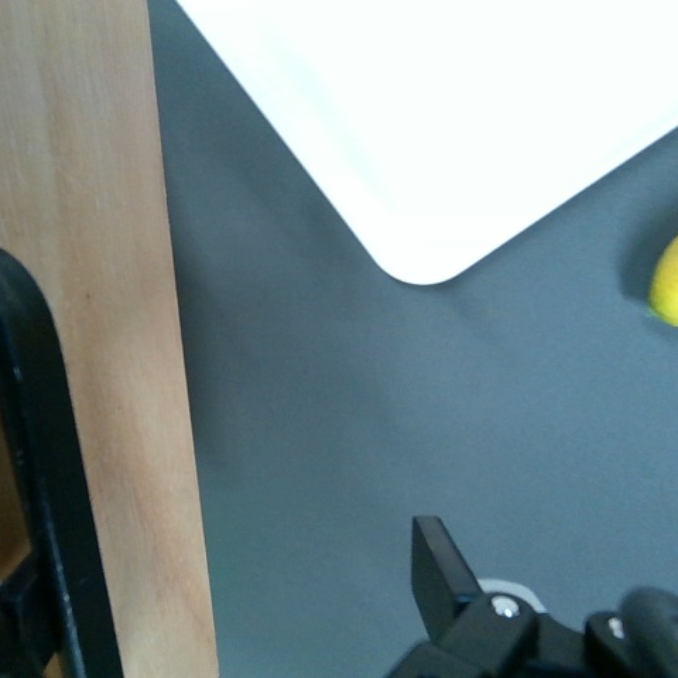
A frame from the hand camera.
Question: Check the distance from my fingertips to the black handle at x=36, y=410. (Unit: cm)
Answer: 7.5cm.

